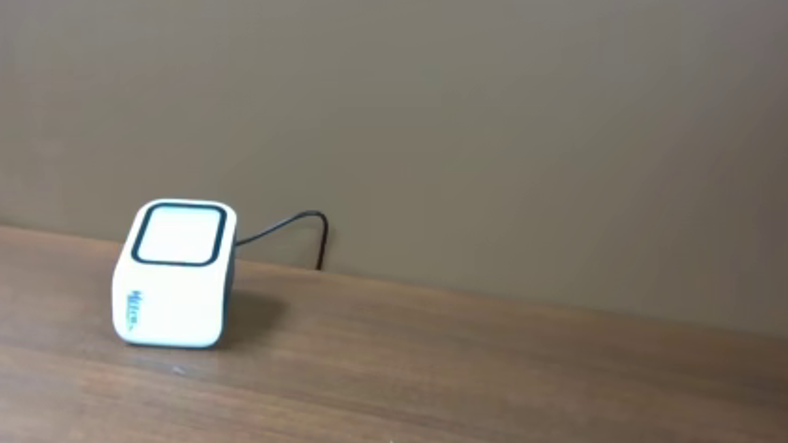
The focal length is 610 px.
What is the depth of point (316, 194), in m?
0.62
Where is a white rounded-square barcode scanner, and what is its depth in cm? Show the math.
Position in the image: (173, 274)
Edge pixels: (116, 268), (232, 277)
Size in pixels = sqrt((232 - 116)^2 + (277 - 268)^2) = 116 px
True size ≈ 9.3 cm
Distance = focal length * true size / size in pixels = 610 * 9.3 / 116 = 48.9 cm
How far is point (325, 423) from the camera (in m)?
0.42
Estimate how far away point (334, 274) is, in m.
0.65
